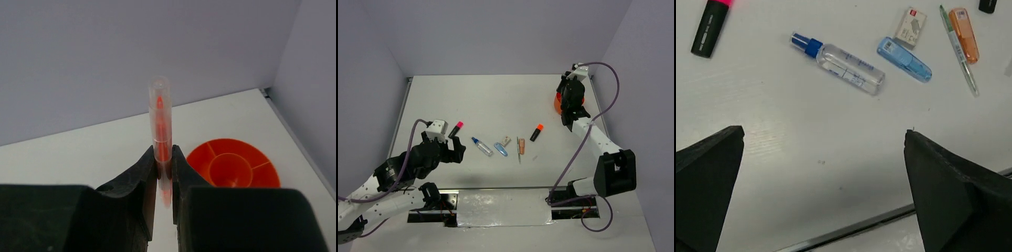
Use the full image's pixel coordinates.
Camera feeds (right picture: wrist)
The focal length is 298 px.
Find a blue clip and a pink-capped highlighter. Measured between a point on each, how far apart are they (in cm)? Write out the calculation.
Blue clip: pixel (903, 59), depth ≈ 40.4 cm
Pink-capped highlighter: pixel (713, 17), depth ≈ 36.9 cm
Difference across the image ≈ 25.0 cm
Depth difference = 40.4 - 36.9 = 3.5 cm
Straight-line distance = √(difference across the image² + depth difference²) = √(25.0² + 3.5²) = 25.2 cm
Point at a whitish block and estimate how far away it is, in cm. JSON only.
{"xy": [912, 26], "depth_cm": 41.1}
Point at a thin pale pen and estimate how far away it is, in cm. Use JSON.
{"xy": [958, 50], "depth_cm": 42.8}
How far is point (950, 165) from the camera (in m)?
0.095
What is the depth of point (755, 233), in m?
0.341
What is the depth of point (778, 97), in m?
0.377
